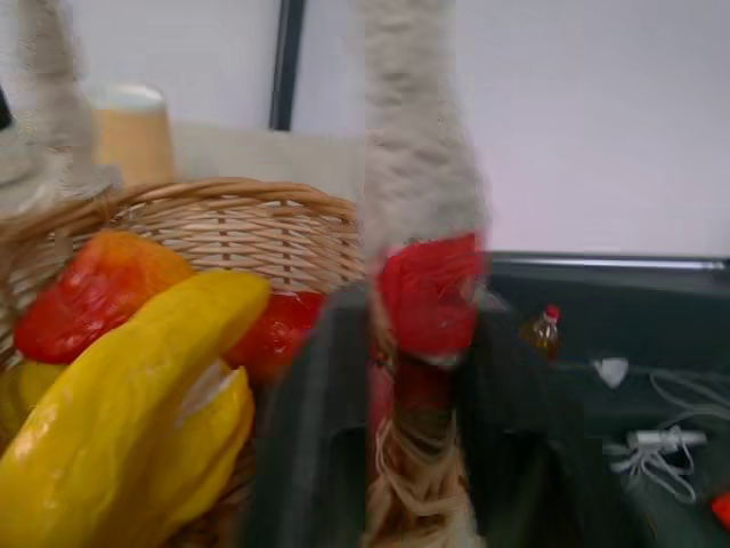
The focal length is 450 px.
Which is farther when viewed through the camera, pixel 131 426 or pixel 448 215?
pixel 131 426

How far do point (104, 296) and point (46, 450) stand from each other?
0.258ft

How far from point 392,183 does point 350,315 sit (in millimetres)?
22

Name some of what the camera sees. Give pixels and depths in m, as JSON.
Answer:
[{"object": "handle", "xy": [420, 161], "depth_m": 0.067}, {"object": "banana", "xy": [137, 411], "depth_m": 0.136}]

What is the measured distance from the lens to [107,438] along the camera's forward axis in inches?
5.12

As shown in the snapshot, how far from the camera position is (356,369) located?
2.45 inches

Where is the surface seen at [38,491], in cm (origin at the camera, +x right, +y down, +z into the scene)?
(-8.3, 5.6, 11.5)

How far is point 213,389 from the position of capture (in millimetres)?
181

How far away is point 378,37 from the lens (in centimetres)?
6.9

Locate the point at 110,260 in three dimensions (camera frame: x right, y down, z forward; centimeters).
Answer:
(-10.6, -0.5, 18.9)

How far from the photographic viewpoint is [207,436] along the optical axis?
6.83 inches

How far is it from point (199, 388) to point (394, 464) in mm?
103

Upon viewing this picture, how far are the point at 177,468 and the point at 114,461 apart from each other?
37 mm

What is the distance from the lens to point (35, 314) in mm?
184

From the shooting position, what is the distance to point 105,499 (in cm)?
12.6

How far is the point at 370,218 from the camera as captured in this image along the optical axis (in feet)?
0.234

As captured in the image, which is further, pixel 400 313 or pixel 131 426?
pixel 131 426

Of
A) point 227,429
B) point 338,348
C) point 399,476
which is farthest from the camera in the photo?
point 227,429
